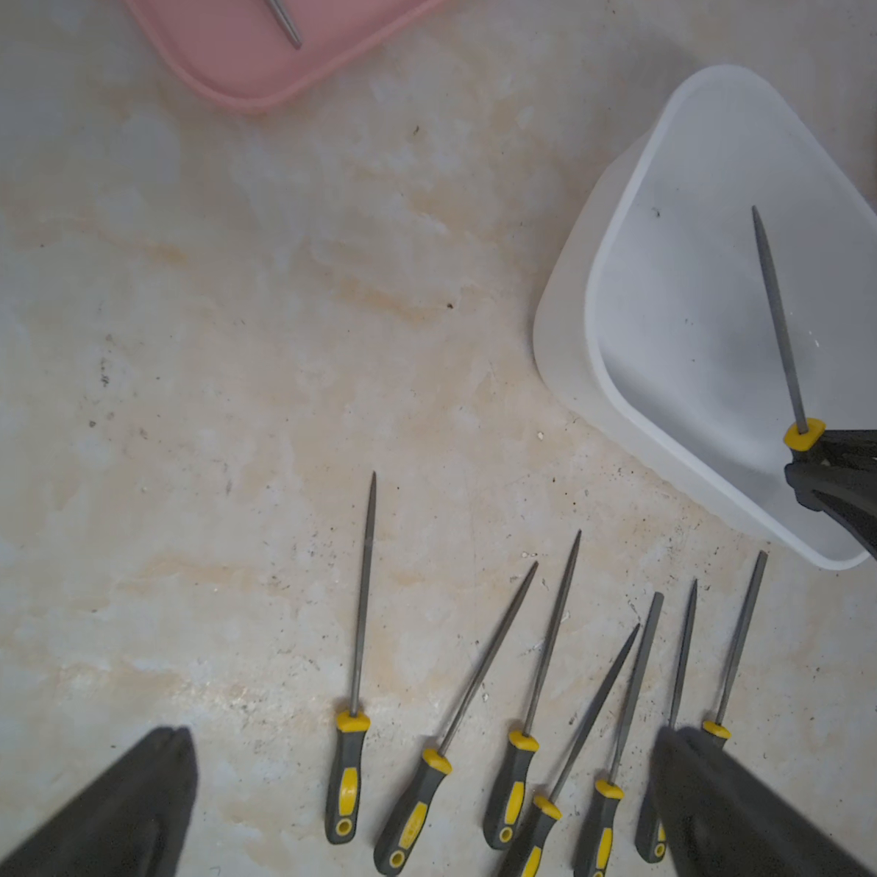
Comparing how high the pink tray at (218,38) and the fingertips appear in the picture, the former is higher.
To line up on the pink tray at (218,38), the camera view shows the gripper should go up.
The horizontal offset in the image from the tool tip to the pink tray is 3 inches to the left.
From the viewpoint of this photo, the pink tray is 8 inches away.
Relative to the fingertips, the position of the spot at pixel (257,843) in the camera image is lower.
